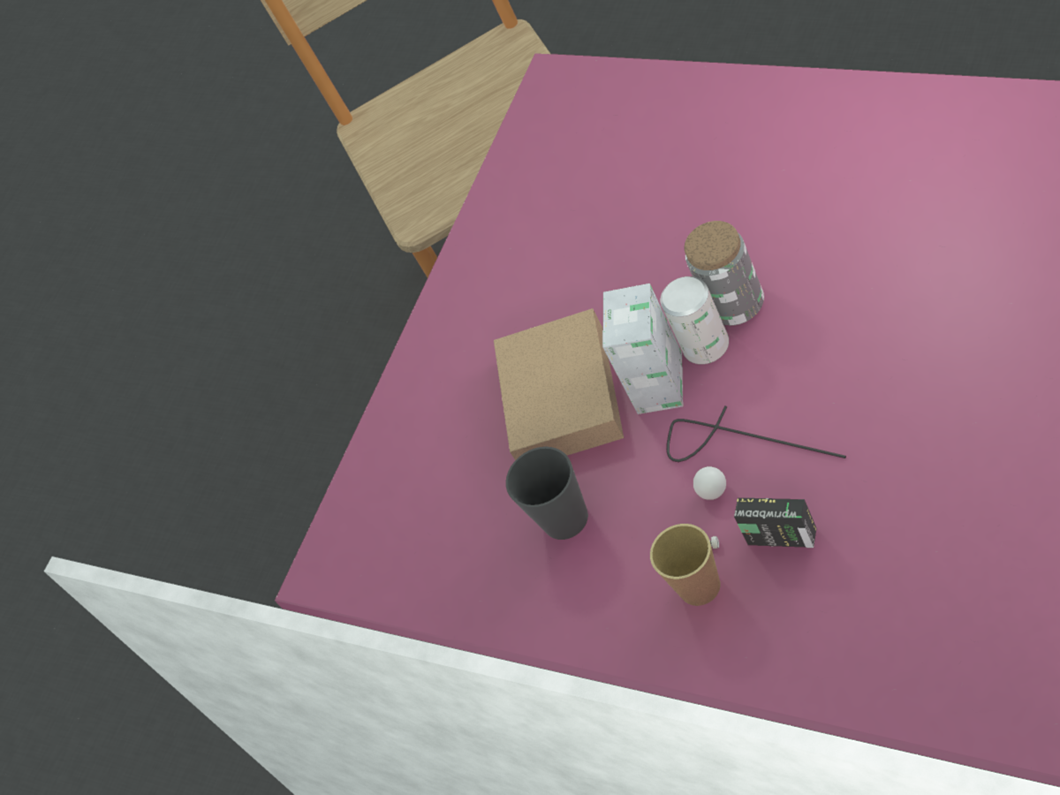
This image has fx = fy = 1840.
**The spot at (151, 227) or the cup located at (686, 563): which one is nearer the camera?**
The cup located at (686, 563).

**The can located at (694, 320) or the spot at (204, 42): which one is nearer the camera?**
The can located at (694, 320).

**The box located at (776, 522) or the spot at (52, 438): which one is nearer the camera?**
The box located at (776, 522).

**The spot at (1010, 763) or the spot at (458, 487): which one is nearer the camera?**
The spot at (1010, 763).

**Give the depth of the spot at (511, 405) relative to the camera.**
2.54 meters.

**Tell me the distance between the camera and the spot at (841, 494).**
2.34 meters.

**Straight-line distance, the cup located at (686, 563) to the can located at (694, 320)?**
0.33 meters.

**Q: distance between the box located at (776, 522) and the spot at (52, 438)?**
2.27 meters.

